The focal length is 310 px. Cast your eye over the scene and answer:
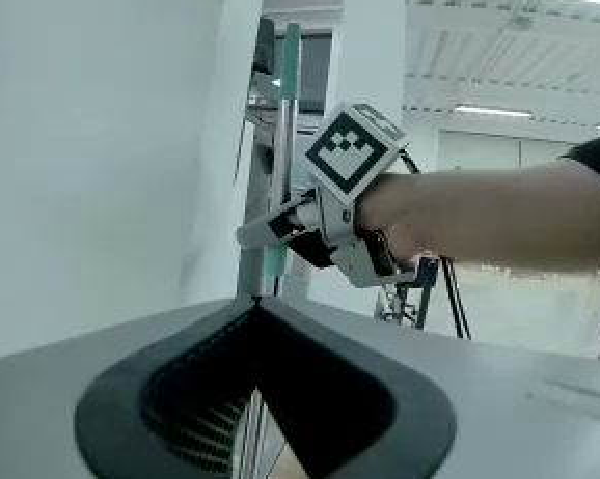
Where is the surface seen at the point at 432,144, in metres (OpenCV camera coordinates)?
(2.273, -1.498, 5.002)

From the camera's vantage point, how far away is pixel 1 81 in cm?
39.1

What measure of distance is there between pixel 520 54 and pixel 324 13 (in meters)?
3.87

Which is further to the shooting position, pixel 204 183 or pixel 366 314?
pixel 366 314

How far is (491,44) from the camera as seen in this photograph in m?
2.77

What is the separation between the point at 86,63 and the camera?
326 mm

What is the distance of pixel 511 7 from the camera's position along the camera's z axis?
2038 mm

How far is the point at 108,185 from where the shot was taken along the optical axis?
333 millimetres

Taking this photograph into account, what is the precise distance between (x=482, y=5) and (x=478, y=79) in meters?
1.90

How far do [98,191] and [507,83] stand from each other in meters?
5.10

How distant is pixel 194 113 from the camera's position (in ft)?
0.97

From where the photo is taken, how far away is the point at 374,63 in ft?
3.34

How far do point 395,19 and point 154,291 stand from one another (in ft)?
3.94

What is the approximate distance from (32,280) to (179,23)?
0.44m

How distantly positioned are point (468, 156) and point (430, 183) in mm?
5389

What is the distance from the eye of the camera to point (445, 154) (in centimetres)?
493.1

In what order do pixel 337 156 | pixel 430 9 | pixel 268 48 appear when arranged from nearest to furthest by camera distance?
pixel 337 156
pixel 268 48
pixel 430 9

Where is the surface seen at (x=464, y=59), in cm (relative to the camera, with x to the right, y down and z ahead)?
(210.5, -206.2, 326.0)

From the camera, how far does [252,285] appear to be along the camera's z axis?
111.3cm

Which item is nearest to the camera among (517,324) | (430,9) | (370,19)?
(370,19)

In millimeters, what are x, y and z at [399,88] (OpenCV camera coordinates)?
(369, -515, 1011)

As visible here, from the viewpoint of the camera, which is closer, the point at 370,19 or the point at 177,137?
the point at 177,137

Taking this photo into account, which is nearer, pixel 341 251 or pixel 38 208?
pixel 341 251
